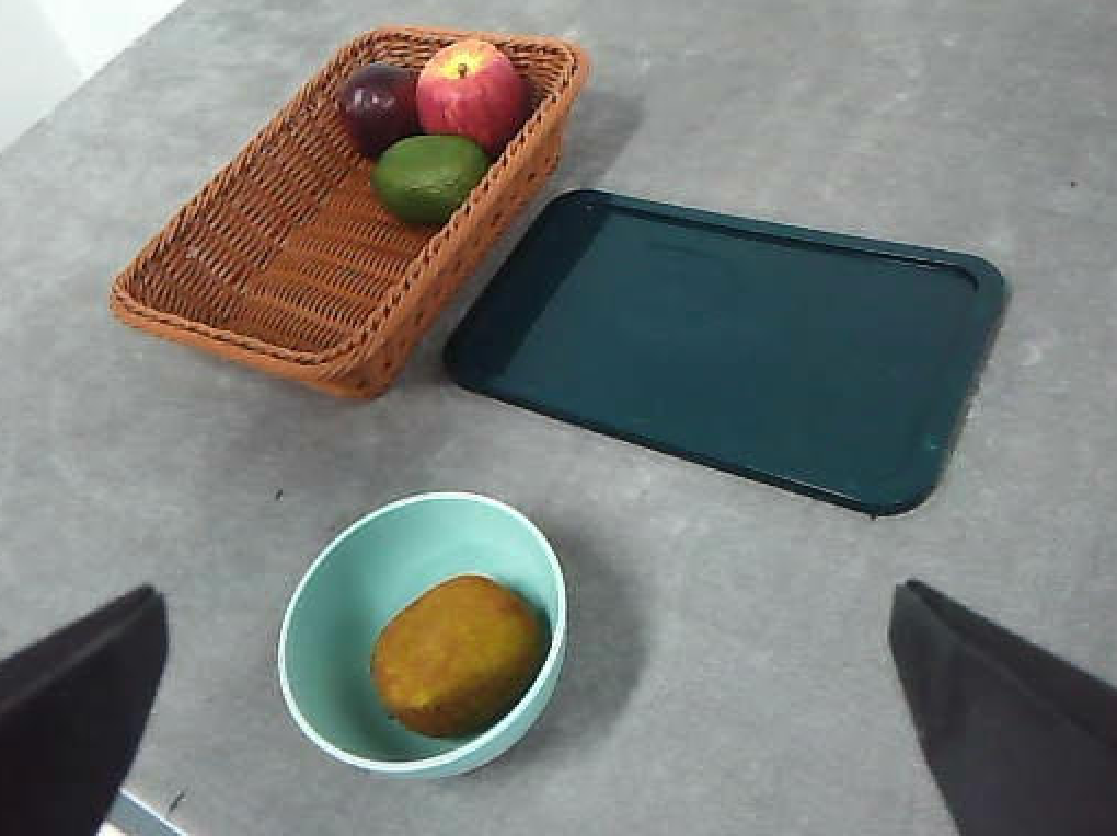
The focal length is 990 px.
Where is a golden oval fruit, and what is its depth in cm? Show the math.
Pixel: (461, 657)
Edges: (395, 718), (517, 596)
Size in pixels = sqrt((517 - 395)^2 + (718 - 596)^2) = 173 px
Real size ≈ 6.9 cm
Distance from the camera = focal length * real size / size in pixels = 990 * 6.9 / 173 = 39.5 cm
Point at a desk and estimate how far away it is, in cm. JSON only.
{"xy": [730, 602], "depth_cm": 43.0}
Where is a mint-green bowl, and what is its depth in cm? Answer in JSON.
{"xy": [327, 675], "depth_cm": 41.2}
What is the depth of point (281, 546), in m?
0.508
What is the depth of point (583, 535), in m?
0.471
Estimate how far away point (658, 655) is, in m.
0.424
